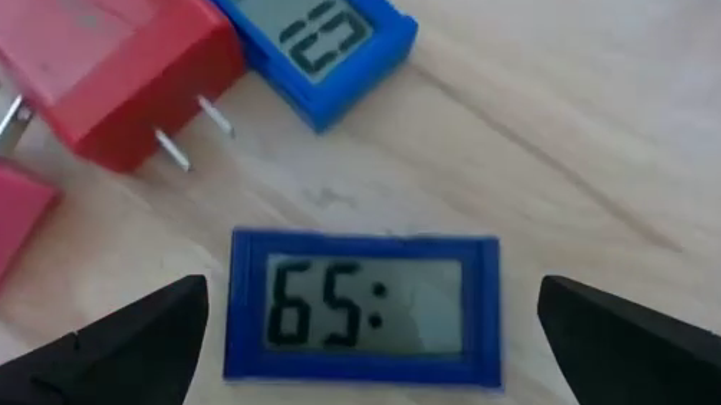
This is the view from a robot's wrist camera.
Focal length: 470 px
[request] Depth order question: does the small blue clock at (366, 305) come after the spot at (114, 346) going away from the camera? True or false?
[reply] True.
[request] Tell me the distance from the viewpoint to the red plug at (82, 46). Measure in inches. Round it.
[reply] 4 in.
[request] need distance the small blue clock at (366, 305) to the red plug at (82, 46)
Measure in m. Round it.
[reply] 0.08 m.
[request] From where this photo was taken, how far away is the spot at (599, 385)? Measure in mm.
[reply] 89 mm.
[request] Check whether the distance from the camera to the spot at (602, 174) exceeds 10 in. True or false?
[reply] False.
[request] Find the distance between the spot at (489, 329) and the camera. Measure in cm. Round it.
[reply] 11 cm.
